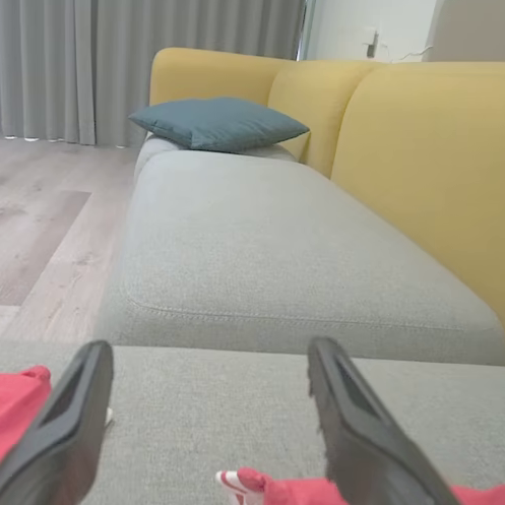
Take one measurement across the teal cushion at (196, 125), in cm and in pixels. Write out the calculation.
True span ≈ 60.3 cm
Edge pixels: (137, 125), (305, 125)
Span in pixels = 305 - 137 = 168 px
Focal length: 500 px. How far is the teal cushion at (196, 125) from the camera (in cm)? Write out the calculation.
Depth = focal length × true span / span in pixels = 500 × 60.3 / 168 = 179.5 cm
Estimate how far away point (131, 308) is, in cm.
62.8
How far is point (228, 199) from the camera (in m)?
0.984
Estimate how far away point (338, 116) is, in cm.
158.9
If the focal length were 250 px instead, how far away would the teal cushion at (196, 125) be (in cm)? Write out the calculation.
Depth = focal length × true span / span in pixels = 250 × 60.3 / 168 = 89.7 cm
